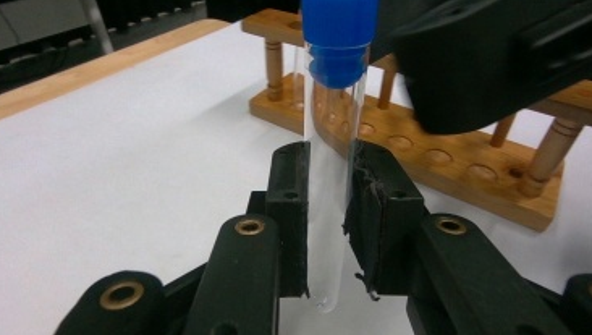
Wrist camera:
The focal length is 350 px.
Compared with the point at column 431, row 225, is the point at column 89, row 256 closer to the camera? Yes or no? no
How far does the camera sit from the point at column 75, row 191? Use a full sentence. The distance between the camera and the point at column 75, row 191 comes out to 24.8 cm.
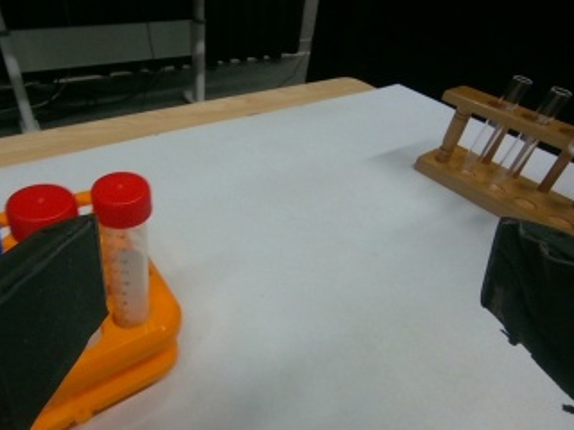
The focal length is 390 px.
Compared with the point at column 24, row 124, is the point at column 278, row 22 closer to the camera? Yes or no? no
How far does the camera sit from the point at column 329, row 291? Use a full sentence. The distance between the camera and the point at column 329, row 291 comes out to 27.0 cm.
